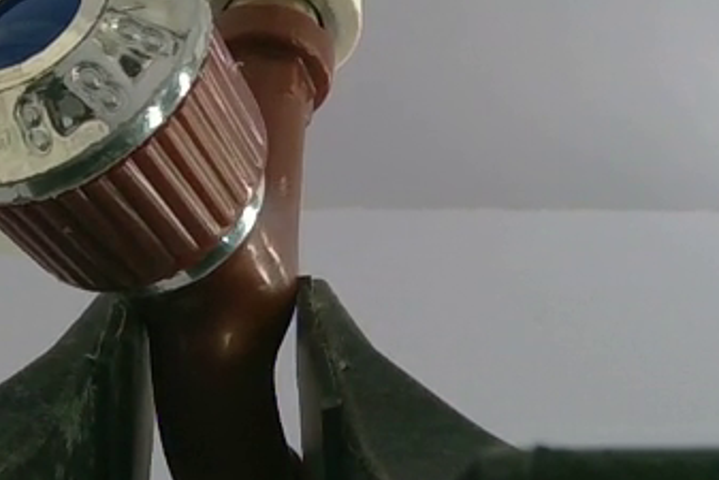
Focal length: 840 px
If this photo were mirrored left to right, would the copper spout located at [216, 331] end up on the left half?
=> no
To put the copper spout at the image centre by sliding the object itself, should it move left or right?
=> right
